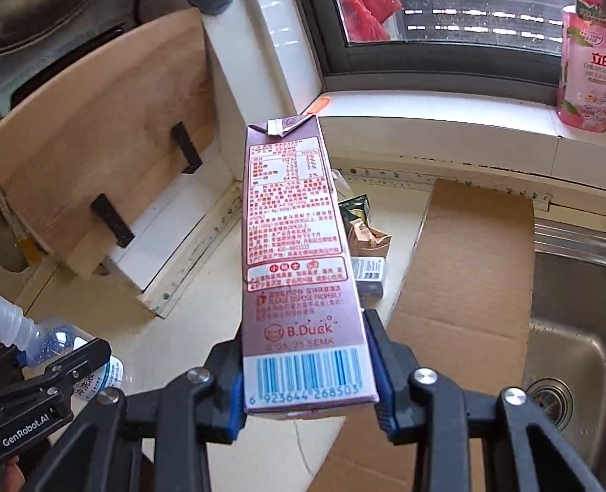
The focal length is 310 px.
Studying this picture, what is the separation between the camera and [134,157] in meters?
0.327

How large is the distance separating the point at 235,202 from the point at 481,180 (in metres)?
0.425

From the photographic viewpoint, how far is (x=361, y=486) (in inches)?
8.91

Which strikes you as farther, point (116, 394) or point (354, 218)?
point (354, 218)

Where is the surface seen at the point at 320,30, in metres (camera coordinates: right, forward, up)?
(0.033, 0.503, 0.422)

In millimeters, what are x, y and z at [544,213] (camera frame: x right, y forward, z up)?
(363, 364, 46)

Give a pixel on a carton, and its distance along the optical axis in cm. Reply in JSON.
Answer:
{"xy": [300, 262], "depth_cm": 10.2}

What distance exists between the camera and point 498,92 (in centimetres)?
39.3

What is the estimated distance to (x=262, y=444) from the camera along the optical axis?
0.288 metres

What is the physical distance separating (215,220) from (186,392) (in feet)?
1.575

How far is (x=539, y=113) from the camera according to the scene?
0.343 m

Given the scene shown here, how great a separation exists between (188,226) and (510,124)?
0.522 meters

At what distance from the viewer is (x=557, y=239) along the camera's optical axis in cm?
33.7

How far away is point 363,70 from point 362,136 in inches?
6.51

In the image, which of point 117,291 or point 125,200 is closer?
point 125,200

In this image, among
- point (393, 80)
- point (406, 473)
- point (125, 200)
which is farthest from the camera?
point (393, 80)

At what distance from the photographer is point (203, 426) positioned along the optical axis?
0.214 feet

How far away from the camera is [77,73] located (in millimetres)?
203
